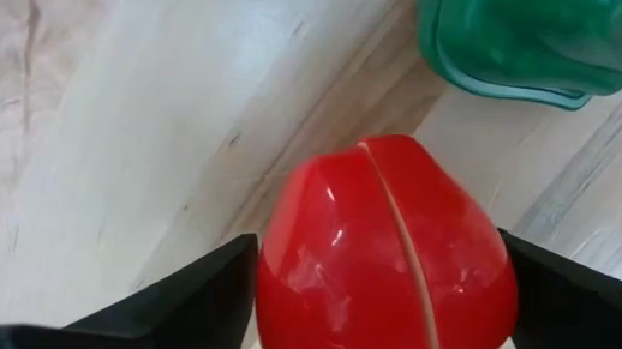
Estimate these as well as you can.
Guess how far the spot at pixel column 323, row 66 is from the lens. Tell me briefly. 4.3 in.
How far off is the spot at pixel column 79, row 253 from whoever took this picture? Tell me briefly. 4.9 in.
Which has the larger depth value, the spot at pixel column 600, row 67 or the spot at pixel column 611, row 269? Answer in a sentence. The spot at pixel column 611, row 269 is further.
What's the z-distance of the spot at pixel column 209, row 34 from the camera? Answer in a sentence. The camera is 4.2 in from the spot at pixel column 209, row 34.
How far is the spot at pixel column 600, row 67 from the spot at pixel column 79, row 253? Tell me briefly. About 5.8 in, straight-line.
